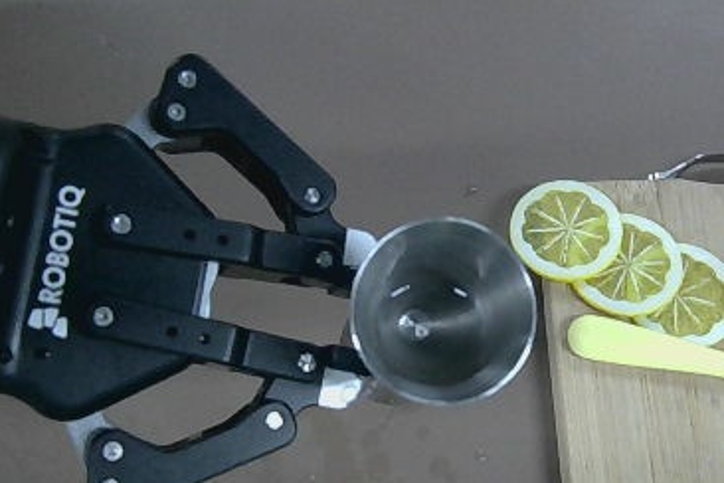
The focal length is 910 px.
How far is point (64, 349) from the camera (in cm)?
24.6
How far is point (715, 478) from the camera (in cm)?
44.2
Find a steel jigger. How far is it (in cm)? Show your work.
Position in the image: (446, 309)
Endpoints: (351, 311), (537, 311)
Apparent size = 537 - 351 = 186 px
Physical size ~ 4.9 cm
Distance from the camera = focal length * physical size / apparent size = 910 * 4.9 / 186 = 24.0 cm
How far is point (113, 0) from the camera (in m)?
0.53
